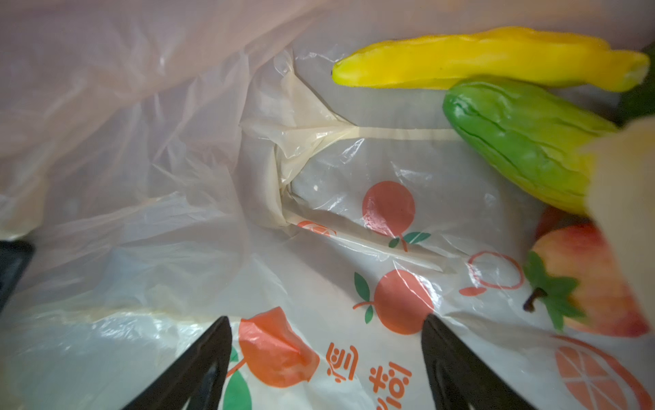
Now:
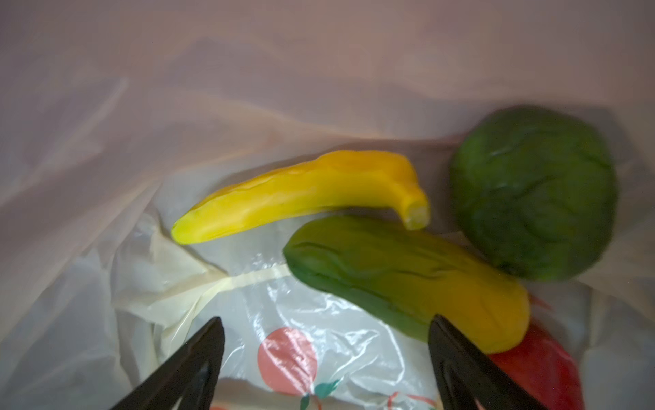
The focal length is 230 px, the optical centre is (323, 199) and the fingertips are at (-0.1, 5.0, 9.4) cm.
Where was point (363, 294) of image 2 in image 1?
[514, 139]
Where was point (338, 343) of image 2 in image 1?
[440, 204]
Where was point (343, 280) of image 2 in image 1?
[501, 123]
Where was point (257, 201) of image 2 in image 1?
[420, 60]
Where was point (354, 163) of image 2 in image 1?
[541, 37]
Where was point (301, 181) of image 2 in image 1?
[471, 48]
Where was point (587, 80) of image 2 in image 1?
out of view
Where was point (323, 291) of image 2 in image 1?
[469, 136]
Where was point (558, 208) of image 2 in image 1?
out of view
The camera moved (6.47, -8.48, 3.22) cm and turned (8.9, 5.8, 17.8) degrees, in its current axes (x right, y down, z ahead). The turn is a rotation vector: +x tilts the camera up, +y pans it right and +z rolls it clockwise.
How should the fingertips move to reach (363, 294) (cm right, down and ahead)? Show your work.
Same point in image 1: (514, 139)
Lens distortion: small
Corrected for the turn = (514, 139) rotated by (-8.9, -5.8, -17.8) degrees = (452, 133)
Parallax in y = 133 − 294 = -161 px
Pixels from centre = 133 − 199 = -66 px
Depth = (focal length × move down − pixels from centre × move ahead) ÷ parallax = (230 × (-8.48) − (-66) × 3.22) ÷ (-161) = (-1950.4 − (-212.52)) ÷ (-161) = -1737.88 ÷ (-161) = 10.8 cm
Right of the camera ≈ 1.9 cm
Down from the camera ≈ 4.2 cm
From the fingertips = (right, down, depth) − fingertips = (1.9, 4.2, 10.8) − (-0.1, 5.0, 9.4) = (2.0, -0.8, 1.4) cm
Would the fingertips close on that exact spot? no
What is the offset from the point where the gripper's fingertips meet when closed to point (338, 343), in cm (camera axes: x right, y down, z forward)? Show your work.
Same point in image 1: (440, 204)
Lens distortion: small
Corrected for the turn = (440, 204) rotated by (-8.9, -5.8, -17.8) degrees = (414, 207)
Parallax in y = 207 − 343 = -136 px
Pixels from centre = 207 − 199 = 8 px
Depth = (focal length × move down − pixels from centre × move ahead) ÷ parallax = (230 × (-8.48) − 8 × 3.22) ÷ (-136) = (-1950.4 − 25.76) ÷ (-136) = -1976.16 ÷ (-136) = 14.5 cm
Right of the camera ≈ 0.9 cm
Down from the camera ≈ 8.5 cm
From the fingertips = (right, down, depth) − fingertips = (0.9, 8.5, 14.5) − (-0.1, 5.0, 9.4) = (1.0, 3.5, 5.1) cm
Would the fingertips close on that exact spot? no
